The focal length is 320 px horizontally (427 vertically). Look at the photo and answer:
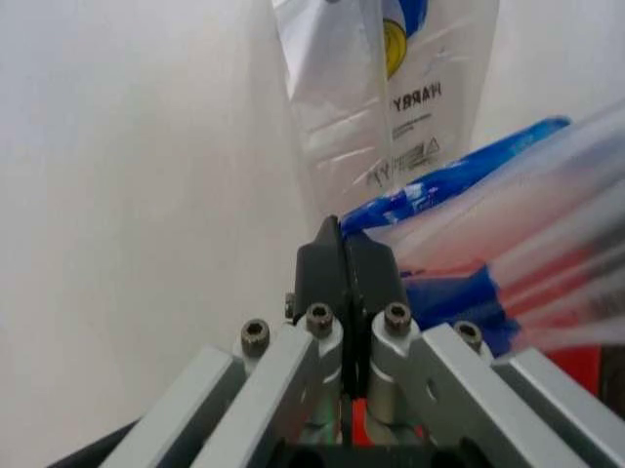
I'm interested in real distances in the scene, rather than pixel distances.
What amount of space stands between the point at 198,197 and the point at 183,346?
0.187m

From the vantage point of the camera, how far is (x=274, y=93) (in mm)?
353

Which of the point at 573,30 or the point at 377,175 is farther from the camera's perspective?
the point at 573,30

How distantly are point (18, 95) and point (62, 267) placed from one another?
0.146m

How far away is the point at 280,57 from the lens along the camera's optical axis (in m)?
0.340

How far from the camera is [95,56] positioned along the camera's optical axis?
0.286m

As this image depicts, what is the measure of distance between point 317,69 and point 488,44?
11.11 inches

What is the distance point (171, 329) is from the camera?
0.443 m

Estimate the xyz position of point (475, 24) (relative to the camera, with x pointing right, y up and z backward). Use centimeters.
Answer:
(20.5, 20.1, -39.7)

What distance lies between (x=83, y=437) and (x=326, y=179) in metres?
0.481

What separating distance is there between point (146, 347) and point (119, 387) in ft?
0.227

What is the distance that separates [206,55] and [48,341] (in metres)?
0.332

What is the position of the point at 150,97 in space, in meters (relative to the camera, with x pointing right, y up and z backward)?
(-0.162, 0.105, -0.315)

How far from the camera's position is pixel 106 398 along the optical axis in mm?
457

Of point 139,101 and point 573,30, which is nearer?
point 139,101

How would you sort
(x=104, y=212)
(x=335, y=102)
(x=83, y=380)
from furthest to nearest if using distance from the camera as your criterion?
(x=83, y=380)
(x=104, y=212)
(x=335, y=102)

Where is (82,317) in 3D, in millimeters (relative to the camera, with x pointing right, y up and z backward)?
(-287, -75, -391)

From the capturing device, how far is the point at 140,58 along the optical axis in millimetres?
298

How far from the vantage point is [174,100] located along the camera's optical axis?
0.324 metres

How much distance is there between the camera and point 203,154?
0.356 m

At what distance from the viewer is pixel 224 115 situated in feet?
1.134

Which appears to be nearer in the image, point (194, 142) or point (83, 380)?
point (194, 142)

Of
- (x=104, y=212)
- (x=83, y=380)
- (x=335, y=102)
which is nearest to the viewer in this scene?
(x=335, y=102)
